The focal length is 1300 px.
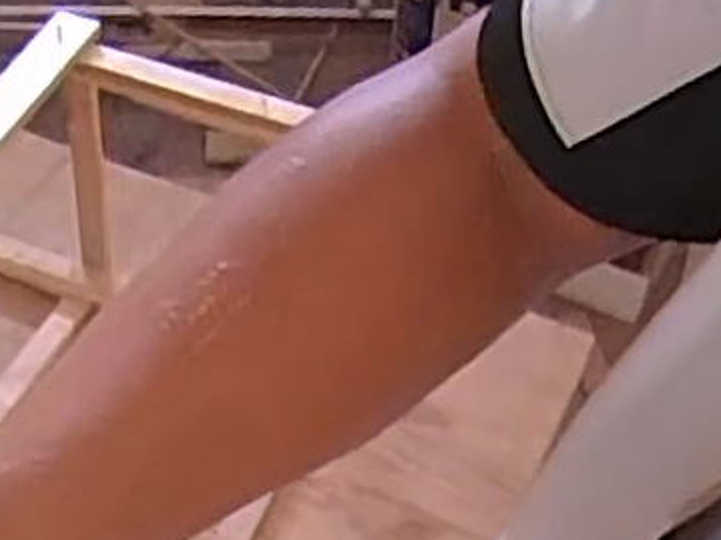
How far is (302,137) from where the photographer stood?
40.3 centimetres

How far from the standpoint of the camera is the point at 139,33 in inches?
92.49

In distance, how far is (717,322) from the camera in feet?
1.121

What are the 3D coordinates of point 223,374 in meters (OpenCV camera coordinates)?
(-0.040, 0.030, 0.377)

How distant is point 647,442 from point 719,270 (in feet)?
0.201

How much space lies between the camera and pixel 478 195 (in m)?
0.389

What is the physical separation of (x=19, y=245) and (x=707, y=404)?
0.671 meters

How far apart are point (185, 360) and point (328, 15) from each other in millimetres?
2045

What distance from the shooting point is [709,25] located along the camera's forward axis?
1.072ft

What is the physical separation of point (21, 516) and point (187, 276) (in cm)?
8.4

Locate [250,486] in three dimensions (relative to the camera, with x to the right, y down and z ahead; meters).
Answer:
(-0.034, 0.066, 0.398)

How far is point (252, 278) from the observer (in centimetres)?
37.6

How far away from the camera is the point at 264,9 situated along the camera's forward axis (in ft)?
8.289

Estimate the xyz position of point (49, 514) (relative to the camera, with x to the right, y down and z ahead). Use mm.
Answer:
(-86, 68, 353)

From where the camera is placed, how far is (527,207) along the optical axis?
0.394m

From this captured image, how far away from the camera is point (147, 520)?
37.5cm
